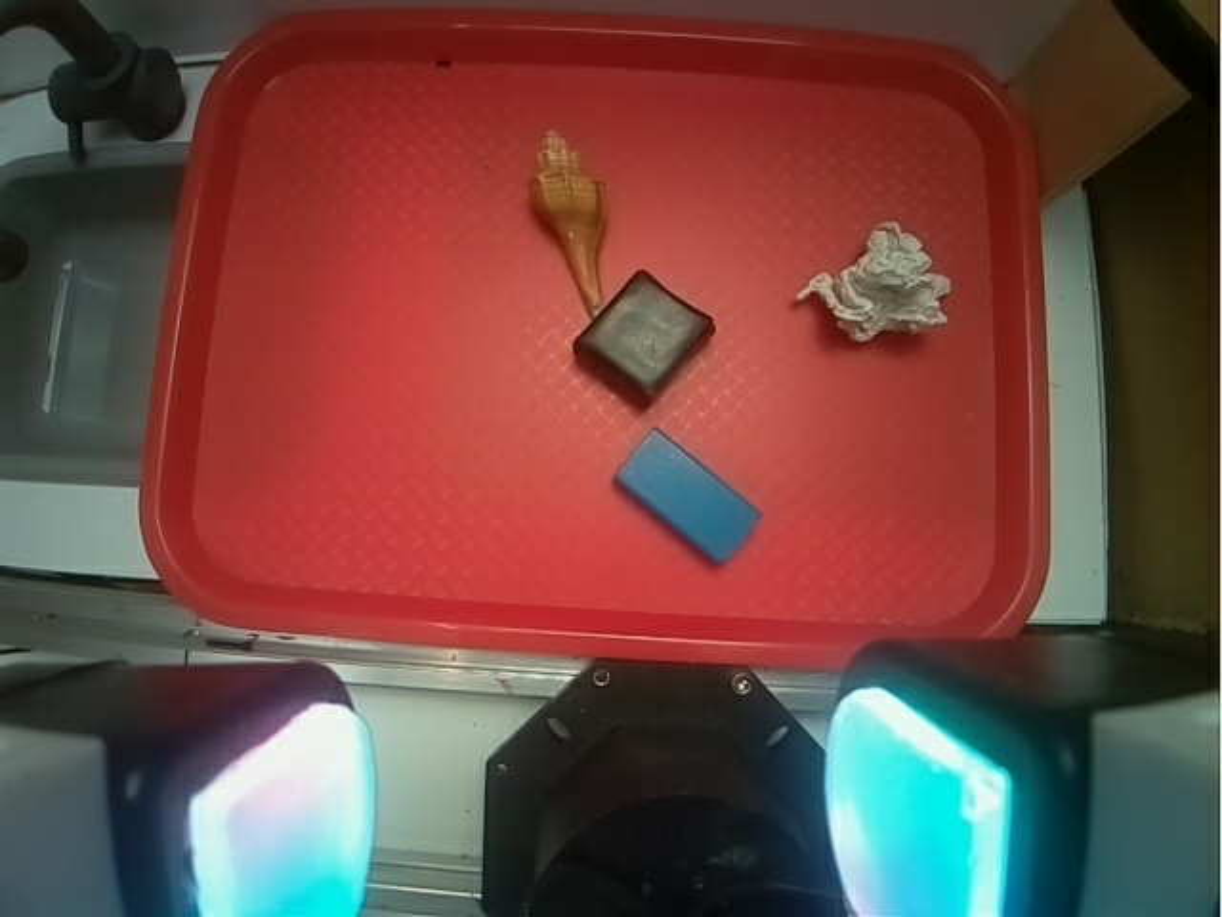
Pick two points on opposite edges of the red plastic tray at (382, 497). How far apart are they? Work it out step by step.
True size ≈ 41.7 cm
Opposite edges: (165, 309), (1043, 365)
Size in pixels = √((1043 - 165)² + (365 - 309)²) = 880 px
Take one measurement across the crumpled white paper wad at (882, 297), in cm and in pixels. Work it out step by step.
True size ≈ 5.2 cm
Opposite edges: (842, 330), (931, 258)
Size in pixels = √((931 - 842)² + (330 - 258)²) = 114 px
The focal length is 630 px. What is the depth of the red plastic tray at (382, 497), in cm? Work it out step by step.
Depth = focal length · true size / size in pixels = 630 · 41.7 / 880 = 29.9 cm
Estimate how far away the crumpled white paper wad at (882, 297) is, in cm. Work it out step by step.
Depth = focal length · true size / size in pixels = 630 · 5.2 / 114 = 28.7 cm
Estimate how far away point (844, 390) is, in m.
0.298
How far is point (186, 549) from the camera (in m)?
0.290
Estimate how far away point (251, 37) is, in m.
0.304
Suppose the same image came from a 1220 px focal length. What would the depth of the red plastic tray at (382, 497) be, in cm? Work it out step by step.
Depth = focal length · true size / size in pixels = 1220 · 41.7 / 880 = 57.8 cm
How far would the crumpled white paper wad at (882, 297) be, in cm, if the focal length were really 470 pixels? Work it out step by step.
Depth = focal length · true size / size in pixels = 470 · 5.2 / 114 = 21.4 cm
